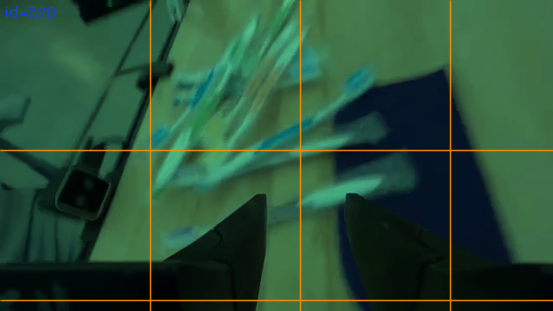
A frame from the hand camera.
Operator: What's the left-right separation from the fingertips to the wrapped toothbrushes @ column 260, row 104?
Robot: Left by 27 millimeters.
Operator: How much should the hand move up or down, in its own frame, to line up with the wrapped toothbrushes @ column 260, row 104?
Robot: Up by 10 millimeters.
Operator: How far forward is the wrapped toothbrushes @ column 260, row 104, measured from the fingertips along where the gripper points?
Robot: 163 millimeters.
